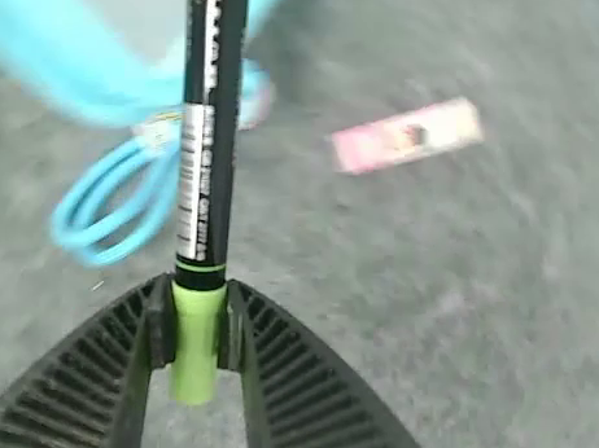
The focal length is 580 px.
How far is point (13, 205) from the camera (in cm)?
22.6
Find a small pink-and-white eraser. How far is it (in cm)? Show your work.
Position in the image: (445, 126)
Edges: (337, 157), (477, 117)
Size in pixels = sqrt((477 - 337)^2 + (157 - 117)^2) = 146 px
Physical size: about 6.0 cm
Depth = focal length * physical size / size in pixels = 580 * 6.0 / 146 = 23.8 cm
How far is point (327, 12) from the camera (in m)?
0.24
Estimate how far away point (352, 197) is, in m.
0.25
